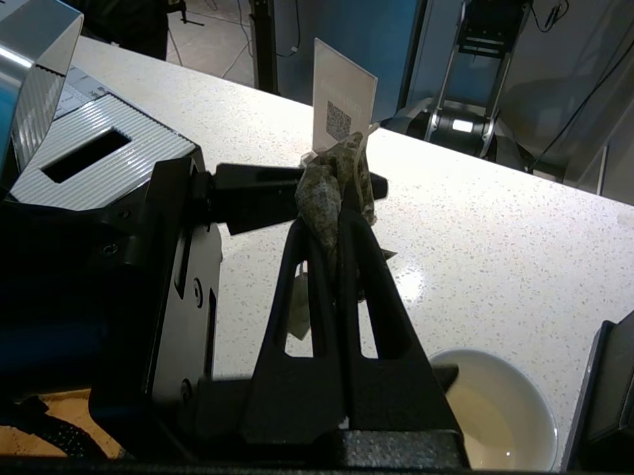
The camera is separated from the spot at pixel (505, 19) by 103.6cm.
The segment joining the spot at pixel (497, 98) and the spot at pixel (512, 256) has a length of 87.1cm.
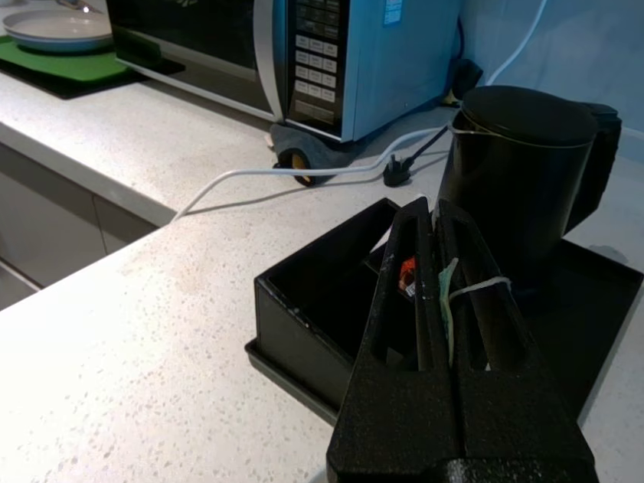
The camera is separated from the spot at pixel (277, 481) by 34.2cm.
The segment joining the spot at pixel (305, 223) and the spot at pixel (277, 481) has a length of 30.9cm.
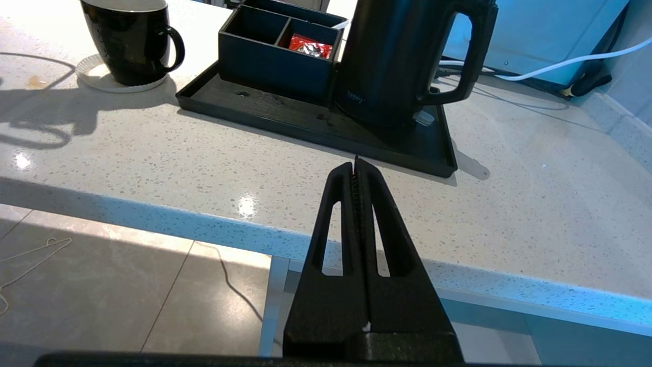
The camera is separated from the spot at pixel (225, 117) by 39.5cm.
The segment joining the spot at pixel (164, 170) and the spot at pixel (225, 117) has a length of 10.7cm.
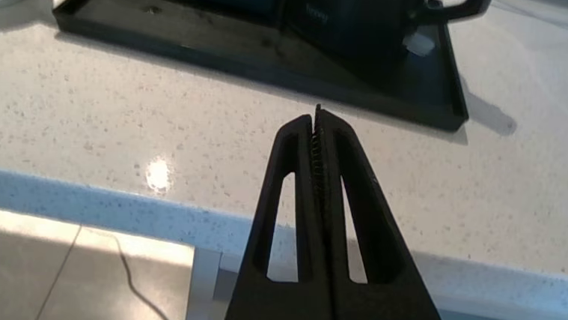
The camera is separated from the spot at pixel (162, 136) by 33.0cm.
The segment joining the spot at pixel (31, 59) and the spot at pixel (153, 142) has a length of 12.6cm.
